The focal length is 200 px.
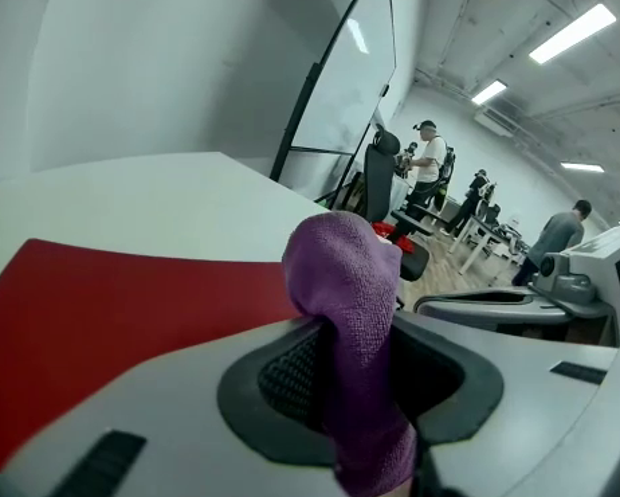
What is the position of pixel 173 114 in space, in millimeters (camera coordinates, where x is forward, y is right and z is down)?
(525, -459, -399)

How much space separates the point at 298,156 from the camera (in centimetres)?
142.1

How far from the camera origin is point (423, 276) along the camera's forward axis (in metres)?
1.962

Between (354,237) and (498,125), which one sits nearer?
(354,237)

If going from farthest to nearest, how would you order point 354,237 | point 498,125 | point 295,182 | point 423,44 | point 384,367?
point 498,125
point 423,44
point 295,182
point 354,237
point 384,367

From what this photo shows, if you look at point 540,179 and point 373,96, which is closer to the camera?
point 373,96

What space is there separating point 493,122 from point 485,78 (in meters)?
1.081

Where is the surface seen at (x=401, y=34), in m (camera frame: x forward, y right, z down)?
(1.227, 0.839, -2.173)

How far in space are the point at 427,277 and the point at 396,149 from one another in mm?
1440

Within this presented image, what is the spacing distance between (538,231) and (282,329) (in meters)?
6.284

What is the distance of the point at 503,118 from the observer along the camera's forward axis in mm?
2453

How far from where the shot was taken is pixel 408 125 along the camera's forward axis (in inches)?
141.22

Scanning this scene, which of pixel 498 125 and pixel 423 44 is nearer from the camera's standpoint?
pixel 423 44

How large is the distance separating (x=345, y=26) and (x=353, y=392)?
2.962 ft

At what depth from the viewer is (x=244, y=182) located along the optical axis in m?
0.490

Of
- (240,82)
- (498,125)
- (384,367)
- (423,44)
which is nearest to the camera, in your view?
(384,367)

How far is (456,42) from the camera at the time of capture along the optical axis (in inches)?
63.06

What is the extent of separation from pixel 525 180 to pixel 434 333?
228.17 inches

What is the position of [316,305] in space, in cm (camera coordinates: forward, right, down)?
(10.7, 0.3, 3.0)

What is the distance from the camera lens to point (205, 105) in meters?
0.597

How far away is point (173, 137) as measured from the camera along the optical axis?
1.909 feet

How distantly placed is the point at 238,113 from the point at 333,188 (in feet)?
7.542

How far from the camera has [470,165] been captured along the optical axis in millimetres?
3363
